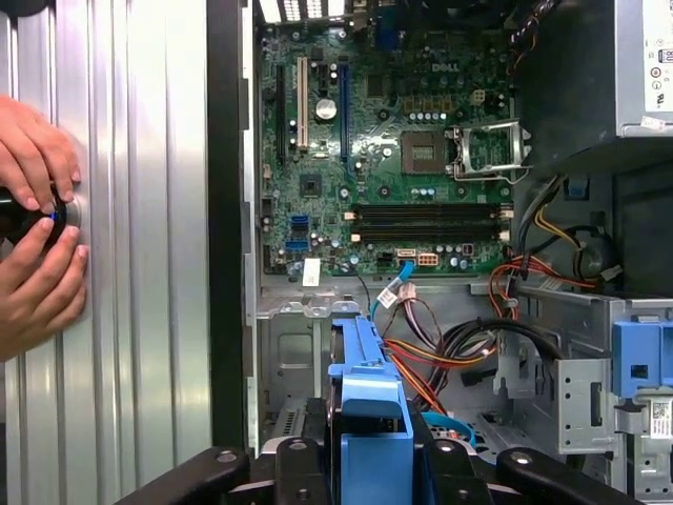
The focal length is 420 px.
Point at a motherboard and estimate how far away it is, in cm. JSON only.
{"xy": [365, 195], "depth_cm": 40.7}
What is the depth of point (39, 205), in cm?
37.8
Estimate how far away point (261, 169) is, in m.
0.405
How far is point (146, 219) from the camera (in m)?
0.425
